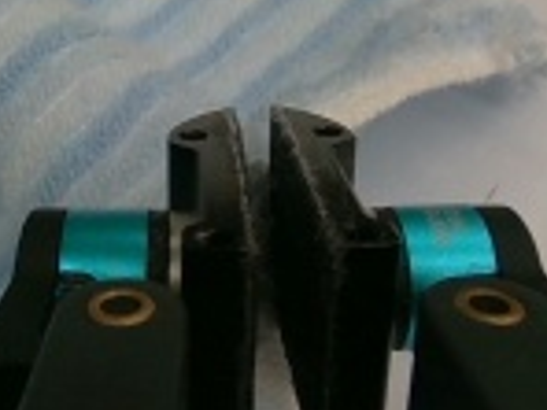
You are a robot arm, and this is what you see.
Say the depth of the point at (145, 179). ~14.2 centimetres
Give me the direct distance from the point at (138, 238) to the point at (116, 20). ~11.5 centimetres
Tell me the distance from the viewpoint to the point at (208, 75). ~17.6 centimetres
